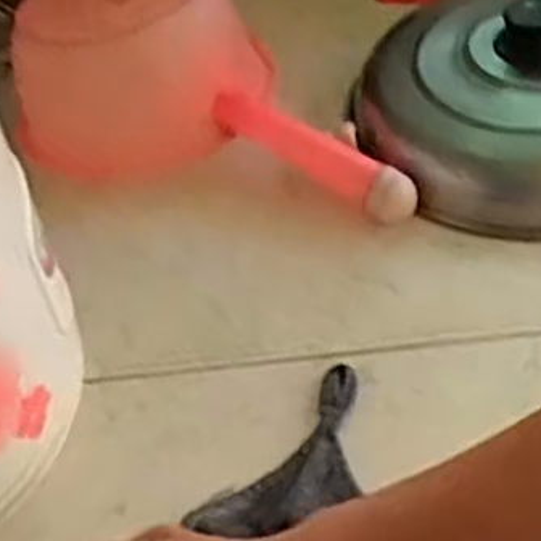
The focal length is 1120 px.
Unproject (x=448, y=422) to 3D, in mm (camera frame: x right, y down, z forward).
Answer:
(100, 85, 632)

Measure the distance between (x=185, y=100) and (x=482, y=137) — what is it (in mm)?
216

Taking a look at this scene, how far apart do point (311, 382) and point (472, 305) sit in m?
0.108

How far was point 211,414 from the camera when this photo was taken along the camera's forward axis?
0.666 meters

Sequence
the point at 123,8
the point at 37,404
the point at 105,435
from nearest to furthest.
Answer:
1. the point at 37,404
2. the point at 105,435
3. the point at 123,8

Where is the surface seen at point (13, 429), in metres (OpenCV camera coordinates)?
(-0.127, 0.078, 0.591)

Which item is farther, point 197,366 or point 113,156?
point 113,156

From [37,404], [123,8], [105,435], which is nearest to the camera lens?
[37,404]

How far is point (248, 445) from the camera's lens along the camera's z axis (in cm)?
65.6

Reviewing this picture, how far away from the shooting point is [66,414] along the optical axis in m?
0.622

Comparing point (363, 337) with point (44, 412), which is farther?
point (363, 337)

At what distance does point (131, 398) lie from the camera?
68.3cm

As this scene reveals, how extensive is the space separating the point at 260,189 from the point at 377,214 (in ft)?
0.286

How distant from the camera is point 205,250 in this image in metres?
0.737

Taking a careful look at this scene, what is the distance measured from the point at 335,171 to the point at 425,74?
0.332 ft

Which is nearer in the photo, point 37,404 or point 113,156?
point 37,404

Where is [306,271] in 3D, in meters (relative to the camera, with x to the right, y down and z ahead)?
(0.023, 0.000, 0.722)

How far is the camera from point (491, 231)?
0.727m

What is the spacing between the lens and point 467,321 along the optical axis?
67.5cm

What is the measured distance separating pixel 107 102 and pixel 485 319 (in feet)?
1.065

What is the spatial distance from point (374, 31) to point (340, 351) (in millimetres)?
342

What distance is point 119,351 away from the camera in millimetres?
707

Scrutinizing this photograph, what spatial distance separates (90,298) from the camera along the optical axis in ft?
2.429
